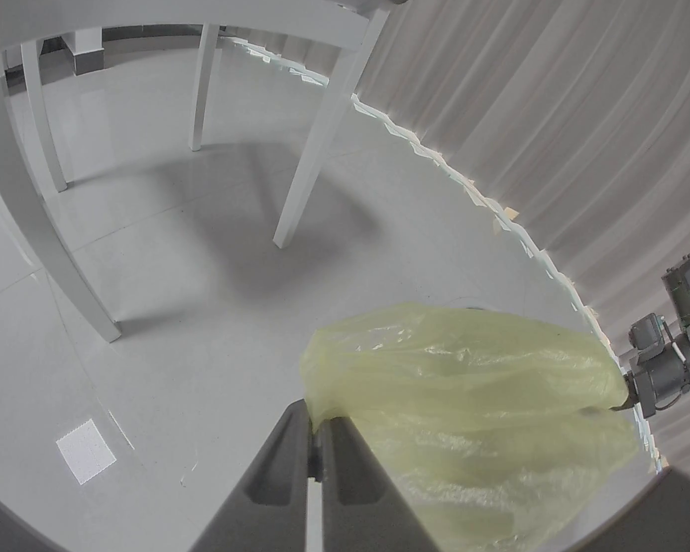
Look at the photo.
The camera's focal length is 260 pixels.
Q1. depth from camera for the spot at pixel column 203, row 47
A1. About 35.3 cm.

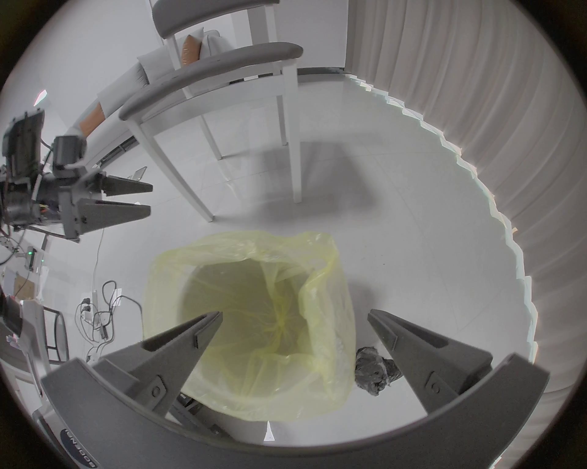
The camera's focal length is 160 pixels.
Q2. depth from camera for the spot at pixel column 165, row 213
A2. About 58.3 cm.

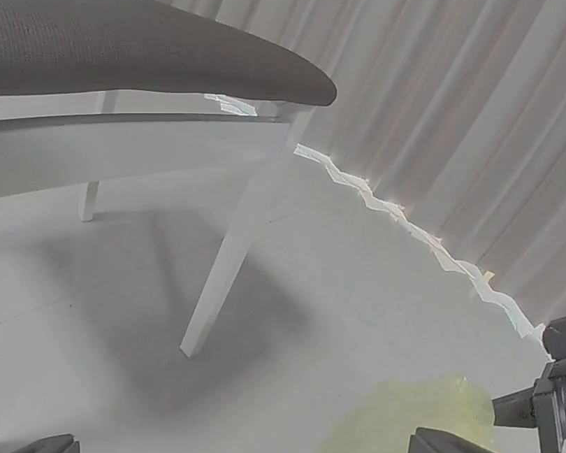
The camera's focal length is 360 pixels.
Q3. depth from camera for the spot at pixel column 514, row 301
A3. About 125.1 cm.

